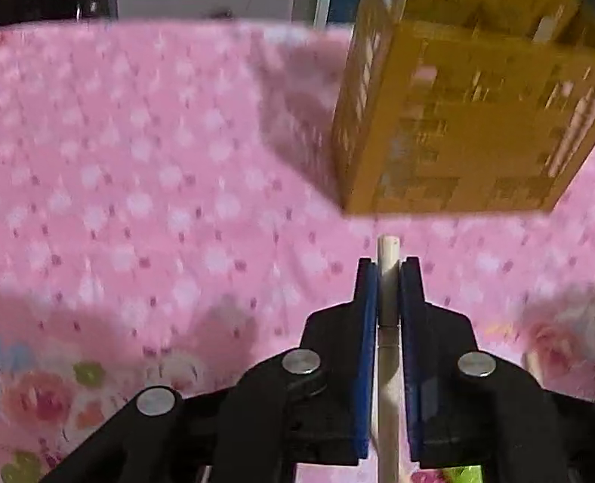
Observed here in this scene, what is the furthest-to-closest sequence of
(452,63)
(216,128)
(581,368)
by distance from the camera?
(216,128) > (581,368) > (452,63)

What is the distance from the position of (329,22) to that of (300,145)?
45.23 inches

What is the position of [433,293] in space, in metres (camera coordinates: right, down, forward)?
(0.074, 0.030, 0.250)

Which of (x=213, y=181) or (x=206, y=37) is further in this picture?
(x=206, y=37)

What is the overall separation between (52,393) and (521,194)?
0.962ft

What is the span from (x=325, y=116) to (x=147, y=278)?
17.0 cm

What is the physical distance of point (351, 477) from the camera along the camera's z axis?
19.2 cm

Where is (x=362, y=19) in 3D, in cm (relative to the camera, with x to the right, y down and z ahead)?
(3.3, -11.9, 23.1)

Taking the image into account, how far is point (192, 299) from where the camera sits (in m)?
0.236

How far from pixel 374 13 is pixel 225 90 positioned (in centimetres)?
15.3

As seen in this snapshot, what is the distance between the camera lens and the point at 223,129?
1.004ft

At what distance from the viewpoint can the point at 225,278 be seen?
0.245 metres

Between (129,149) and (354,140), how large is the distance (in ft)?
0.482

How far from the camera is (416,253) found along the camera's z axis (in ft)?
0.868

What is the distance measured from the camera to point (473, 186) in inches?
10.39

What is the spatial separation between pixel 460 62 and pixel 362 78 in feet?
0.191

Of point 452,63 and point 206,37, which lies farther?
point 206,37

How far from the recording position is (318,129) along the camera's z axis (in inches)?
12.46

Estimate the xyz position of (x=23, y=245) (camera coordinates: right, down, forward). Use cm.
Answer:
(-16.0, 0.9, 23.7)

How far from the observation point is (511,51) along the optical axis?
184mm

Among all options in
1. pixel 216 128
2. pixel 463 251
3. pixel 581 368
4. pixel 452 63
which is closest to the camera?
pixel 452 63

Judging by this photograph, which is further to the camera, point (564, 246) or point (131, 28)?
point (131, 28)

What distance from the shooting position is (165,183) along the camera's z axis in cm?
27.5
